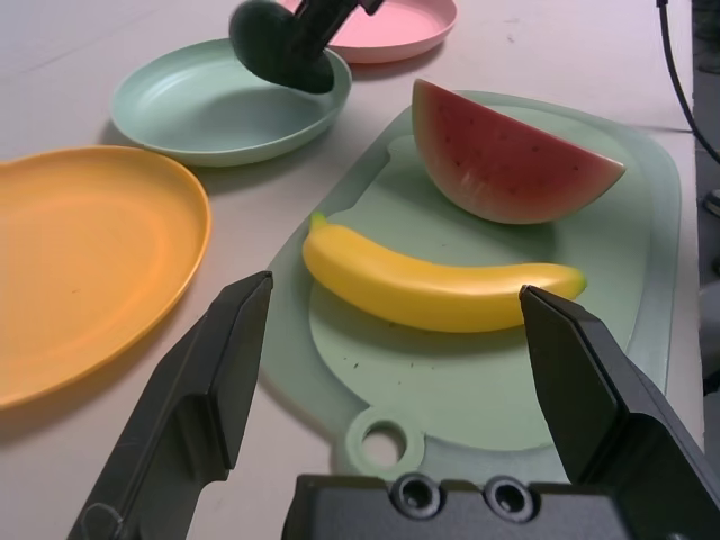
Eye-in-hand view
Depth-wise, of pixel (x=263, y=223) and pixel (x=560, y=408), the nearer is pixel (x=560, y=408).
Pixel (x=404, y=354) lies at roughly 211 mm from the camera.
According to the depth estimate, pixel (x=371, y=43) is 458 mm from the camera.
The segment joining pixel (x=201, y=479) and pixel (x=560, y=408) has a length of 78 mm.
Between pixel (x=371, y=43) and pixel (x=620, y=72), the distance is 243 mm.
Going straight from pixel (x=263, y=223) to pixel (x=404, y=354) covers 130 mm.
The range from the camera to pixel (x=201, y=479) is 88 mm.
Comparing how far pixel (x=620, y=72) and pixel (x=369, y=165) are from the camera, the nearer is pixel (x=369, y=165).
